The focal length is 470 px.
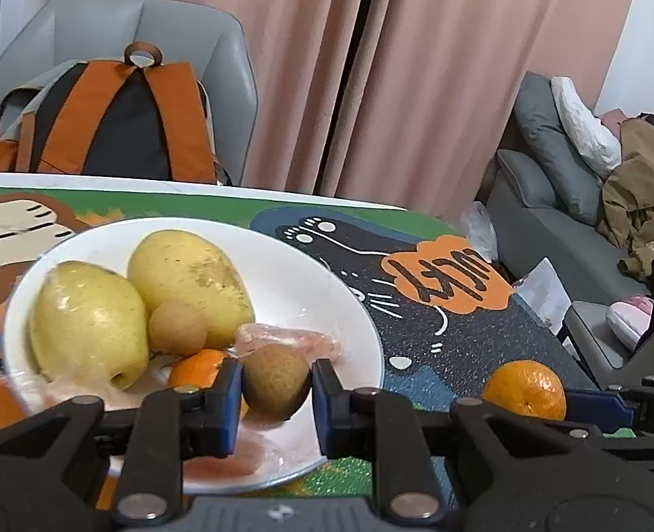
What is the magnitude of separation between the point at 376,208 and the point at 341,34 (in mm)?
1121

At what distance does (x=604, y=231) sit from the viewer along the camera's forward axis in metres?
1.738

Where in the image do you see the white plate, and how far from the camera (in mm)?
[350, 299], 292 mm

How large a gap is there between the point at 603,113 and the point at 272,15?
1.871 m

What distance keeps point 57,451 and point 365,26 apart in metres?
1.621

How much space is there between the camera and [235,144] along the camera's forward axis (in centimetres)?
71.4

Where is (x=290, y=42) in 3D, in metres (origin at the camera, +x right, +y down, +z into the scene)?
(-0.109, -0.736, 1.409)

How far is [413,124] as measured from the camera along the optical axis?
1724mm

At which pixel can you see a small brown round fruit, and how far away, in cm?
[276,382], 13.6 cm

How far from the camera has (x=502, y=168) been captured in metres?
1.984

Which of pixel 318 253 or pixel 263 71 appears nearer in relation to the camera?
pixel 318 253

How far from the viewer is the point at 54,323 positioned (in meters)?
0.181

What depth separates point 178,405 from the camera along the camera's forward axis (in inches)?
3.73

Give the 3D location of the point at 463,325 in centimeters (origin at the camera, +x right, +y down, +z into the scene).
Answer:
(11.5, 4.9, 37.6)

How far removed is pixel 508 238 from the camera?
1.906 metres

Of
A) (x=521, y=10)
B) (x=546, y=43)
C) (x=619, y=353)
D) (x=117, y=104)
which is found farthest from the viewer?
(x=546, y=43)

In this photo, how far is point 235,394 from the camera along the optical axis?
0.392 feet

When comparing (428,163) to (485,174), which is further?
(485,174)

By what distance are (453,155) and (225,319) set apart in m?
1.846
